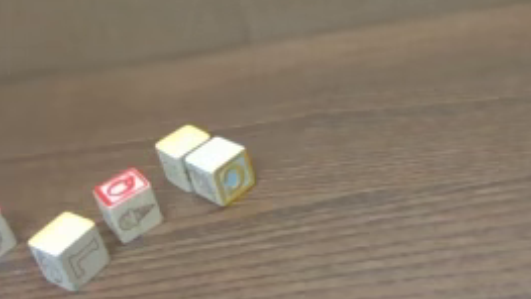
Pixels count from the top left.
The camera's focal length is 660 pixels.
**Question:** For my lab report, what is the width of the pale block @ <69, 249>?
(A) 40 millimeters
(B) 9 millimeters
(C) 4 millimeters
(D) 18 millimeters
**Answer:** (A)

